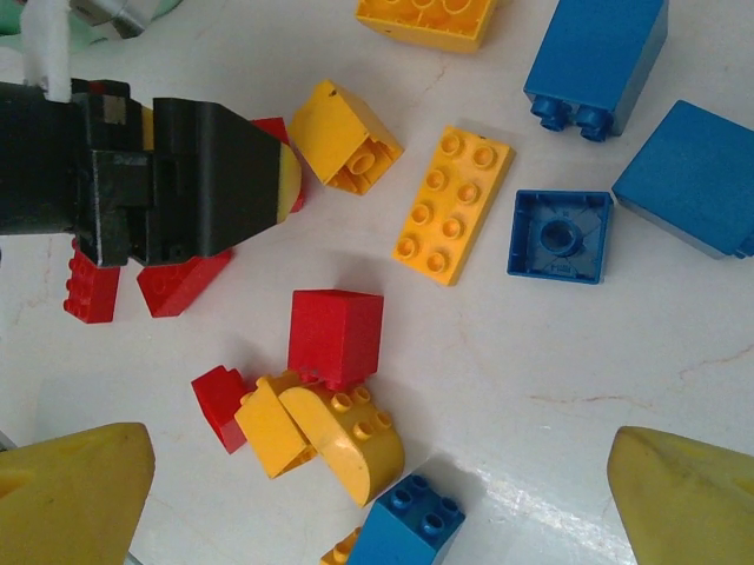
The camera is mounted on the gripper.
> Would a rightward swipe starting at the blue lego at pixel 601,47, as seen by the camera, head toward the yellow slope lego at pixel 469,165? Answer in JSON.
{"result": "no"}
> If the robot grabbed at the view's centre and missed the blue lego at pixel 601,47, on which side of the blue lego at pixel 601,47 did that attempt land, left or right? Answer in JSON.
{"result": "left"}
> A cursor meant for the yellow slope lego at pixel 469,165 was placed on the blue square brick at pixel 689,179 by mistake. Which direction, as seen in this photo, corrects it: right or left? Answer in JSON.
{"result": "left"}
> Which half of the photo should I crop off to keep the blue square brick at pixel 689,179, left or right? Answer in JSON.
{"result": "left"}
